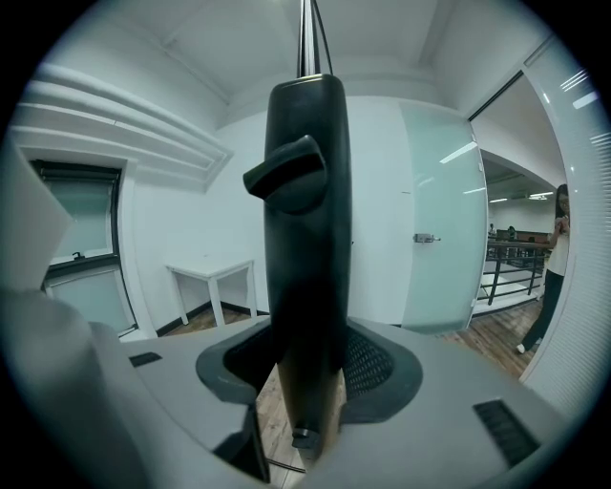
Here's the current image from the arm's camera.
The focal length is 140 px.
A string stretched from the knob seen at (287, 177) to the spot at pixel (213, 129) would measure 2.55 m.
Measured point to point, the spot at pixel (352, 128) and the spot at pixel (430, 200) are 0.99 m apart.
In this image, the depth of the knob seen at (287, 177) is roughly 0.06 m.
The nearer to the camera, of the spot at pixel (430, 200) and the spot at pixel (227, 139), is the spot at pixel (430, 200).
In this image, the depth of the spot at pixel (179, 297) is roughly 1.32 m.
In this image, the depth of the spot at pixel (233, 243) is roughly 1.63 m.
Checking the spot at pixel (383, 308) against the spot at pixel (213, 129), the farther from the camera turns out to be the spot at pixel (213, 129).
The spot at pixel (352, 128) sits 1.14 m from the camera.
